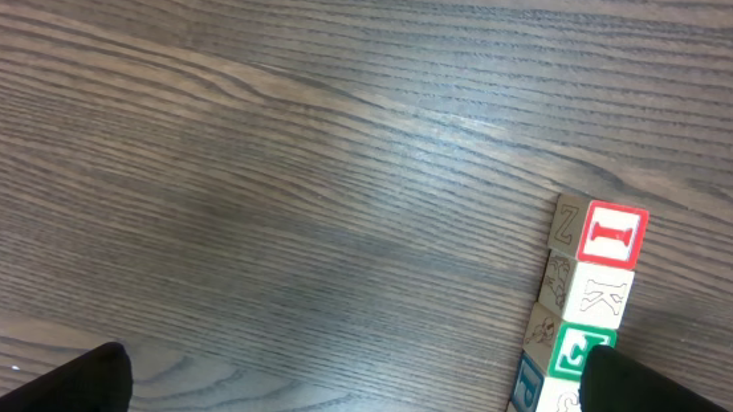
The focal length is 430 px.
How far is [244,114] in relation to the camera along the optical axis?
0.221 meters

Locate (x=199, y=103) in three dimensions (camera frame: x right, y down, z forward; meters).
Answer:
(-0.086, -0.052, 0.219)

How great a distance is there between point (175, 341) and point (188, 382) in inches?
1.00

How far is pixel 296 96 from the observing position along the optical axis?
221 mm

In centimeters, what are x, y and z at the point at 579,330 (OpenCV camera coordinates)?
(10.4, 6.1, 21.2)

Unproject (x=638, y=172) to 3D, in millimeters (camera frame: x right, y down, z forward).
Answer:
(146, -18, 235)

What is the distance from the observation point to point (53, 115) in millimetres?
216

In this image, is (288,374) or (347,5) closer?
(347,5)

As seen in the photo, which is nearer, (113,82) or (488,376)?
(113,82)

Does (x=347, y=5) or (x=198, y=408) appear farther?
(x=198, y=408)

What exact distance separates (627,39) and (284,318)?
23.3cm

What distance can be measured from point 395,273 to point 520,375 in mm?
90

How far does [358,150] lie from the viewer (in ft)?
0.742

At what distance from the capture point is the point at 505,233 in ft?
0.773

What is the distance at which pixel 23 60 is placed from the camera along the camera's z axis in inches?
8.35

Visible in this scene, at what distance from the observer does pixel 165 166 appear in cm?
22.2

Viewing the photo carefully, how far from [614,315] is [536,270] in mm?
43

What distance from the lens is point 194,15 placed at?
21.4 centimetres

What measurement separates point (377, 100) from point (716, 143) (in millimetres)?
183

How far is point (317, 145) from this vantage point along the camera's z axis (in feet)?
0.738

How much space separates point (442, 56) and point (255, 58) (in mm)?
95
